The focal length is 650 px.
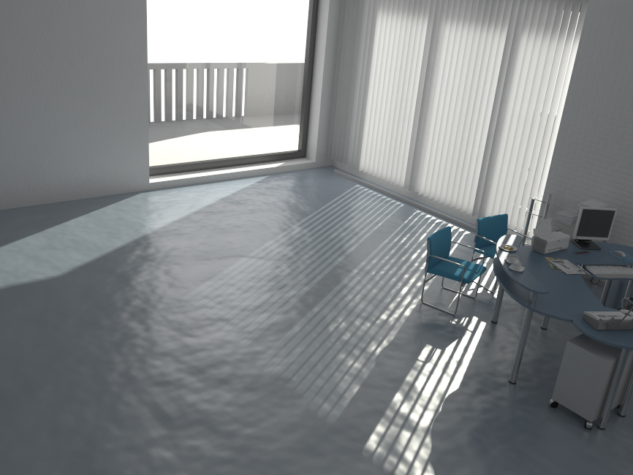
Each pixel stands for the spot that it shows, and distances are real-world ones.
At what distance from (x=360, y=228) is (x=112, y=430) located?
4745mm

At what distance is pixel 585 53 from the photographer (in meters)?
7.19

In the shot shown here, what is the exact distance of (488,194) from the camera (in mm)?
8716

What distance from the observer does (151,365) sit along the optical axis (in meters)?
5.20

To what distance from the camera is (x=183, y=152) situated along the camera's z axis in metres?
9.70

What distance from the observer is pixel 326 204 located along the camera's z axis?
30.3 feet

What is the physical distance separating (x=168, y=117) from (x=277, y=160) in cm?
210

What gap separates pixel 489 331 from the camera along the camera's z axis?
6190mm

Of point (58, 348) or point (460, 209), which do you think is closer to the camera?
point (58, 348)

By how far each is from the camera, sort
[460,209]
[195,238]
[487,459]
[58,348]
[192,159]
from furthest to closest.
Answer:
[192,159]
[460,209]
[195,238]
[58,348]
[487,459]

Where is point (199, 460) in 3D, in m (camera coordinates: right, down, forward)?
(-0.76, 1.46, 4.23)

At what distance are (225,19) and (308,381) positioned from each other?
6.14 m

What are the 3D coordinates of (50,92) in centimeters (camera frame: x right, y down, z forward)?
(-321, -175, 790)

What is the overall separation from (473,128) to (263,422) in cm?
549

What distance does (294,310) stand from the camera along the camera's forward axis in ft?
20.5

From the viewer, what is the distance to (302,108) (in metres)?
10.8

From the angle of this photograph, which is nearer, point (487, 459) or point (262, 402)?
point (487, 459)

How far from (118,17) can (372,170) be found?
14.0ft

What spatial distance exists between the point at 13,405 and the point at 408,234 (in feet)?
17.2

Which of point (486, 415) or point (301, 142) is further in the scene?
point (301, 142)

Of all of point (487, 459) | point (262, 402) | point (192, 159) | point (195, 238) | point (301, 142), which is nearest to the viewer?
point (487, 459)

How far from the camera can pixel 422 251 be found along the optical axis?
792cm

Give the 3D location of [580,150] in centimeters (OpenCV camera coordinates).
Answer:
(303, -100, 742)
